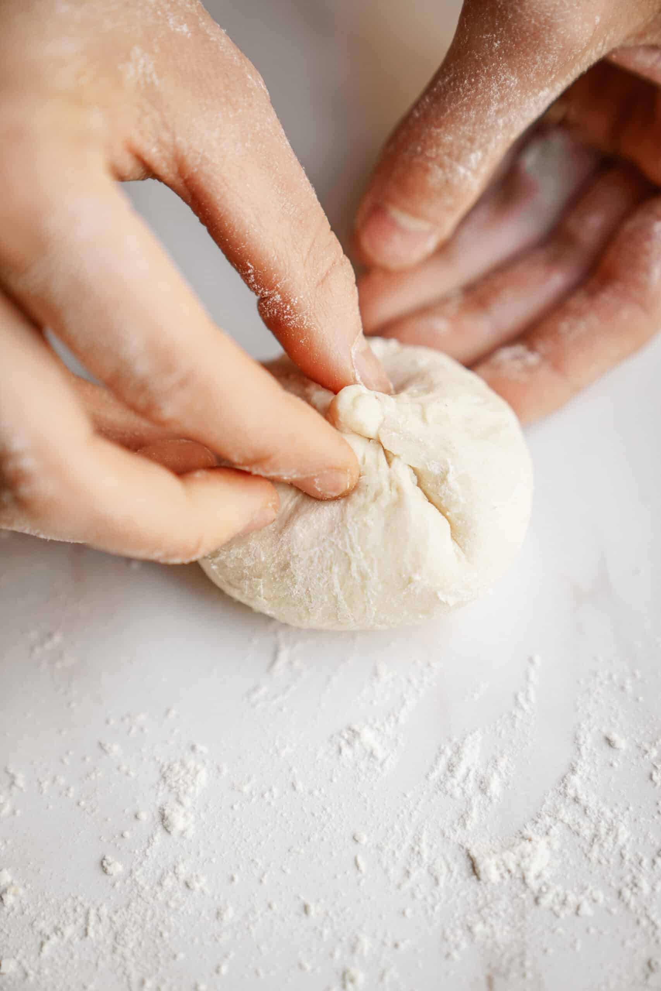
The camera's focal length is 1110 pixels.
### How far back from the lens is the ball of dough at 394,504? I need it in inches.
about 10.3 inches

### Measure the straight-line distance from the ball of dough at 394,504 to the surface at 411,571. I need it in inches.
about 0.6 inches

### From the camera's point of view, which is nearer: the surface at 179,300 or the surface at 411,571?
the surface at 179,300

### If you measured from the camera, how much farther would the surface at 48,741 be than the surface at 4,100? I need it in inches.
about 2.6 inches

